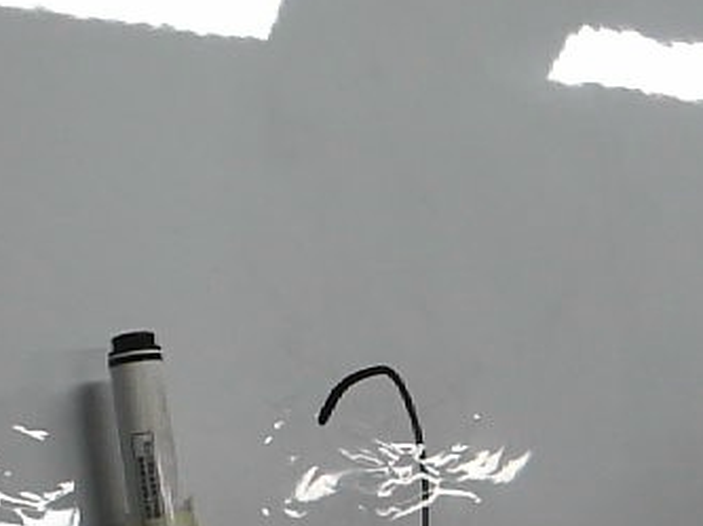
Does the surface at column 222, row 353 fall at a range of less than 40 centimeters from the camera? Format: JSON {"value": true}
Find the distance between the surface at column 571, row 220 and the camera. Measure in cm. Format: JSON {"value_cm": 43.8}
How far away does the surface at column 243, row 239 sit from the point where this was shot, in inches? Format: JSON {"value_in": 13.6}
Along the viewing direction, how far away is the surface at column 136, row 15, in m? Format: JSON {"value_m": 0.342}
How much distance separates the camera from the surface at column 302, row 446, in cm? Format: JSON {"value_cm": 33.9}
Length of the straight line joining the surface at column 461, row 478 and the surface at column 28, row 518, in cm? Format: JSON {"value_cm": 15.9}
